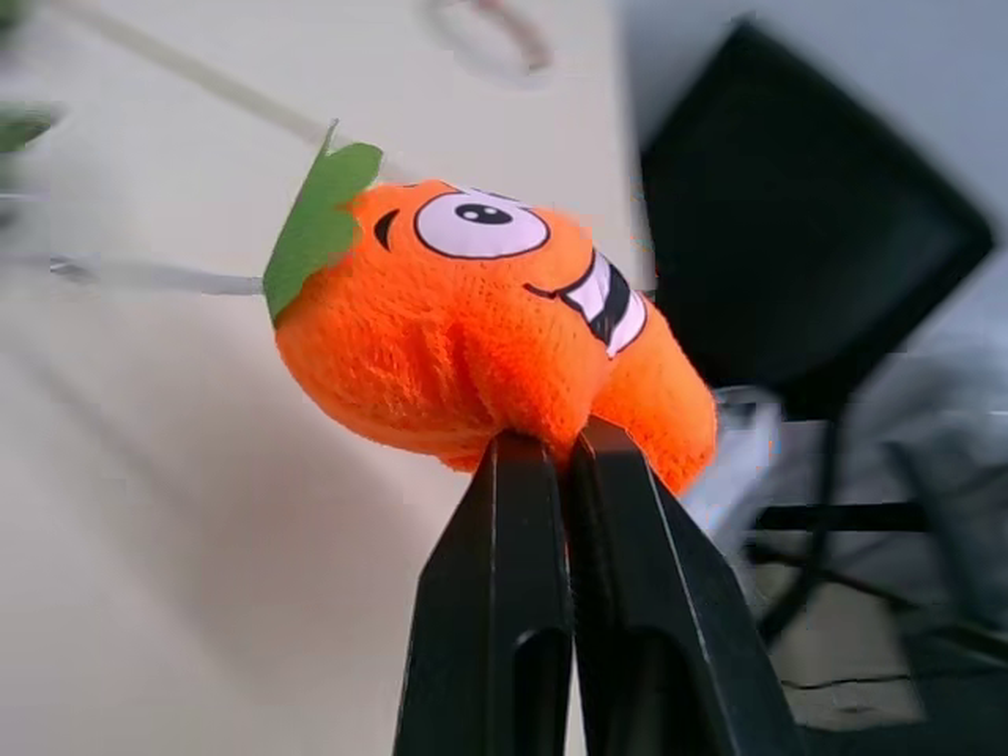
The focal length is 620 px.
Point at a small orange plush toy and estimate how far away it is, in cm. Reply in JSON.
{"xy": [449, 315], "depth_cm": 9.7}
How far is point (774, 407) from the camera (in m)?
0.853
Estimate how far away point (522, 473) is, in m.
0.078
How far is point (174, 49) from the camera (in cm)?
27.4
